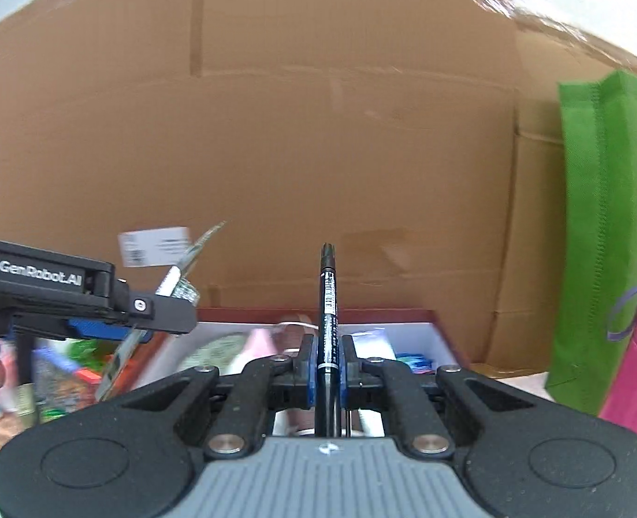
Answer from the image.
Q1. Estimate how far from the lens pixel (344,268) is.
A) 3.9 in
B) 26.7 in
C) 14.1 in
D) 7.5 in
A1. C

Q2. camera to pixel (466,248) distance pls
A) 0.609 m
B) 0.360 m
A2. B

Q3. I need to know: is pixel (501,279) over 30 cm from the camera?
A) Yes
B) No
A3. A

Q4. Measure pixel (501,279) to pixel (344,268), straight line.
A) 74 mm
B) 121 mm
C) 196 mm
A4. C

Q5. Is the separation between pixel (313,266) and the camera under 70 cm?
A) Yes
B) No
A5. A

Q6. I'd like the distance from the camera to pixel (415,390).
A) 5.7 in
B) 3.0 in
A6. B

